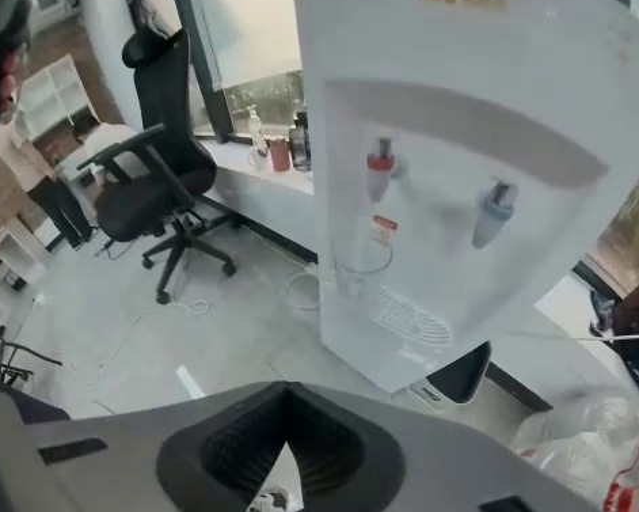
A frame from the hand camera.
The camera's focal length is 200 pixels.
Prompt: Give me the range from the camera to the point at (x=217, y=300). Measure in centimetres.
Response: 85.8 cm

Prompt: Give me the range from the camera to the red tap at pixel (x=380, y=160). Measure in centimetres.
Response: 17.9 cm

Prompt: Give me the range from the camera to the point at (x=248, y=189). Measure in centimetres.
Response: 95.1 cm

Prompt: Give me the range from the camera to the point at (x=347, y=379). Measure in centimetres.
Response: 63.6 cm

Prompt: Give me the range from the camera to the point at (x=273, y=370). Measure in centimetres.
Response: 65.3 cm

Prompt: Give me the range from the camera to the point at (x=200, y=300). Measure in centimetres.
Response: 85.8 cm

